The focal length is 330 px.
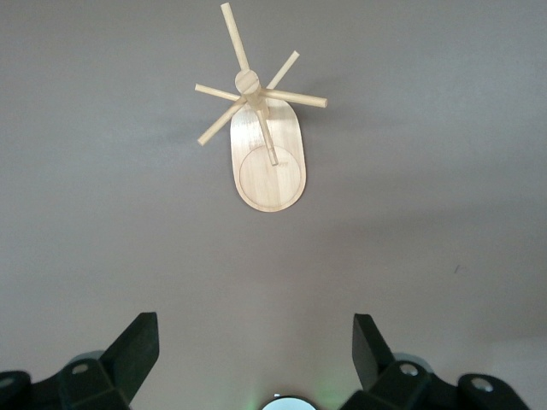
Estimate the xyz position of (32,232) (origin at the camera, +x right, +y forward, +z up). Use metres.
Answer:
(-0.496, 0.669, -0.049)

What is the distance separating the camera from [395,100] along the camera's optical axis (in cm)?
61.6

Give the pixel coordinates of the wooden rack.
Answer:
(267, 146)

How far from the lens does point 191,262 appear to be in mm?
676

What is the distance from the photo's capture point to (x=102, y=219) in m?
0.663

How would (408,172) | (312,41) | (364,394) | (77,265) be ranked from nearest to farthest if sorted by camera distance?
1. (364,394)
2. (312,41)
3. (408,172)
4. (77,265)

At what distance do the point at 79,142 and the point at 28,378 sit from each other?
2.113ft

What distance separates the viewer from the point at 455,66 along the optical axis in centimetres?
60.4

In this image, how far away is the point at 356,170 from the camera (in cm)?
63.9

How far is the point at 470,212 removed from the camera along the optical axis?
650 millimetres

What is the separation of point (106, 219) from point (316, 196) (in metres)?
0.423

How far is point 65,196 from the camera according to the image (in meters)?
0.656

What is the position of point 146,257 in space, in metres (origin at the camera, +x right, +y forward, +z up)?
(-0.265, 0.676, -0.100)

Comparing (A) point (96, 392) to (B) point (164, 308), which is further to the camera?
(B) point (164, 308)

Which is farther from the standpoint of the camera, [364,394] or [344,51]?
[344,51]

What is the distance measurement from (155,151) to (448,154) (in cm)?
56.4

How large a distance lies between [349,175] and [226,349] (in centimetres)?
44.9

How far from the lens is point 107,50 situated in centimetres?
60.7
